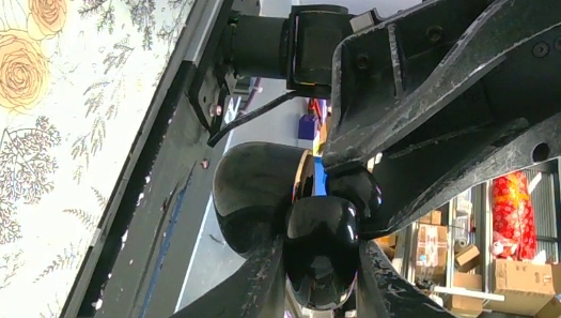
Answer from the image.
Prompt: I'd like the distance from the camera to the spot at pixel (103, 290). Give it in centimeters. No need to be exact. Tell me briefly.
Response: 33 centimeters, roughly.

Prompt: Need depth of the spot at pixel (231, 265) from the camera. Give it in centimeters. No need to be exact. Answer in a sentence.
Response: It's about 59 centimeters away.

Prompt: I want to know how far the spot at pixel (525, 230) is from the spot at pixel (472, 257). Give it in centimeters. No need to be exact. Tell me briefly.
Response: Approximately 53 centimeters.

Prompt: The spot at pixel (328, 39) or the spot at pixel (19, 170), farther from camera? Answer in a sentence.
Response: That's the spot at pixel (328, 39).

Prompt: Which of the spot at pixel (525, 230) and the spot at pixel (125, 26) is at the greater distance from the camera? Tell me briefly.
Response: Looks like the spot at pixel (525, 230).

